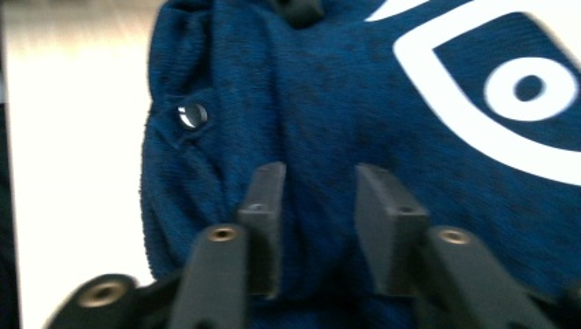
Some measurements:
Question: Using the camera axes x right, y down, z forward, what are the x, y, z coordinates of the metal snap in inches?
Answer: (-1.9, -0.9, 5.7)

